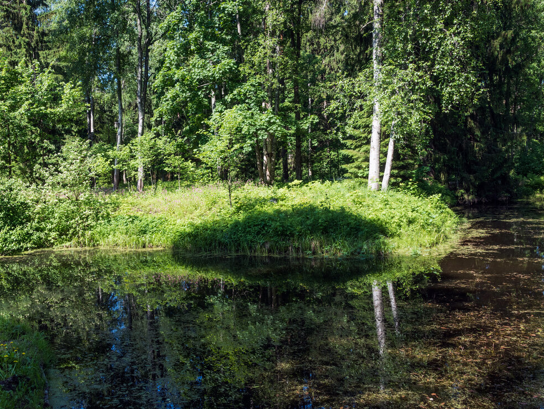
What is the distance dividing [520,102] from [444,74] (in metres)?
20.3

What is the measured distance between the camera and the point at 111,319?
246 inches

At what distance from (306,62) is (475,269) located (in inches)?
611

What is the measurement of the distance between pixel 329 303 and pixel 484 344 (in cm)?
246

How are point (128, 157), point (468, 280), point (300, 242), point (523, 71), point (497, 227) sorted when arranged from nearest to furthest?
point (468, 280) < point (300, 242) < point (497, 227) < point (128, 157) < point (523, 71)

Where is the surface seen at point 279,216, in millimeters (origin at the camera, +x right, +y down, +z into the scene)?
(207, 366, 12011)

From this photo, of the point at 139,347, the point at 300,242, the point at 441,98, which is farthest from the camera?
the point at 441,98

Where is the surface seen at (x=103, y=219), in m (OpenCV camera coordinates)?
(-6.02, 0.52, 13.65)

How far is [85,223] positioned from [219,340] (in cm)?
980

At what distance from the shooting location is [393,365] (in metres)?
4.55

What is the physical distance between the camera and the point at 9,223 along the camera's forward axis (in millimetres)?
12107

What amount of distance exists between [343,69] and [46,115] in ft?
53.2

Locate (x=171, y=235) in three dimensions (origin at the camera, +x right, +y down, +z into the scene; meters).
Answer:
(-3.33, 1.03, 12.69)

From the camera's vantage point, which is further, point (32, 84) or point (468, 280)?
point (32, 84)

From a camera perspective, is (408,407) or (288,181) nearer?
(408,407)

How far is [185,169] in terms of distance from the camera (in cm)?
1975

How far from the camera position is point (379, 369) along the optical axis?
175 inches

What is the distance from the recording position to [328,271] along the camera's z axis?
9307 millimetres

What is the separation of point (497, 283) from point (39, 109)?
15878 millimetres

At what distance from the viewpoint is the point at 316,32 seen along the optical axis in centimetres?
2200

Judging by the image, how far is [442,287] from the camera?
763cm

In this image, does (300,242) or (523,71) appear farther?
(523,71)

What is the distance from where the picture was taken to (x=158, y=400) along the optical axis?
3878 millimetres
